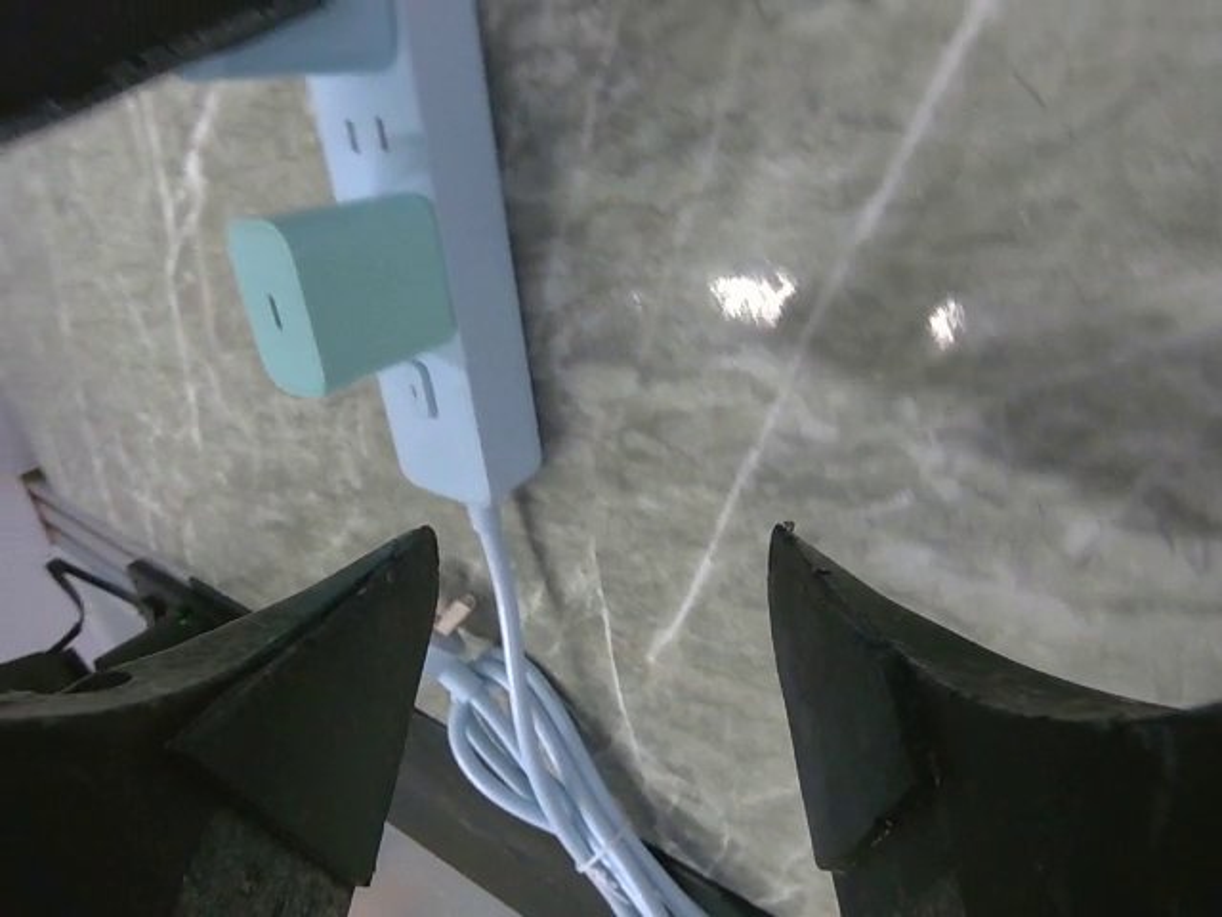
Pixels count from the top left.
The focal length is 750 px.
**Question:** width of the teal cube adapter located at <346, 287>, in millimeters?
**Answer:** 49 mm.

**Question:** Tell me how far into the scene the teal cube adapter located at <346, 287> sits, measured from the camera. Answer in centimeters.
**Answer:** 17.4 cm.

